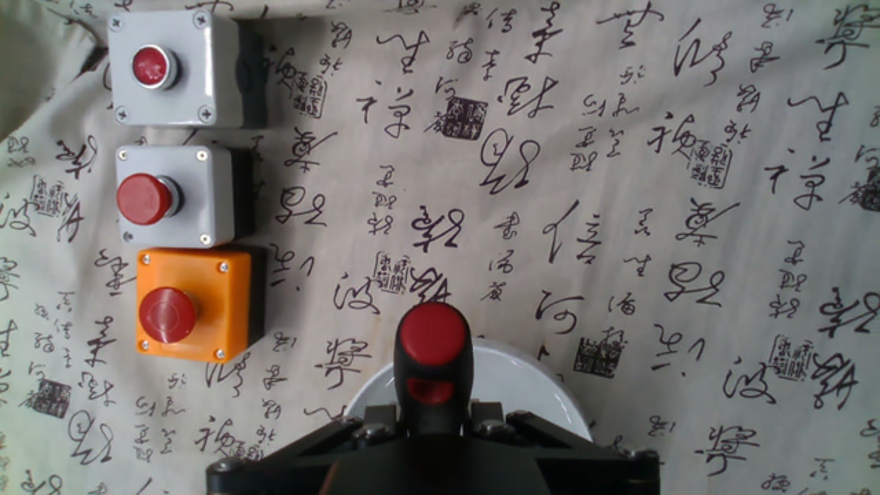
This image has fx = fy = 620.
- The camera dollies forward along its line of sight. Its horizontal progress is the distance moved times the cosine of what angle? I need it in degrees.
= 79
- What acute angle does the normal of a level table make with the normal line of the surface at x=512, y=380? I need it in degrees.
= 19
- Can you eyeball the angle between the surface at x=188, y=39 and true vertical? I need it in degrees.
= 88
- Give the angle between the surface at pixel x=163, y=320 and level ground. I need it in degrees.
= 5
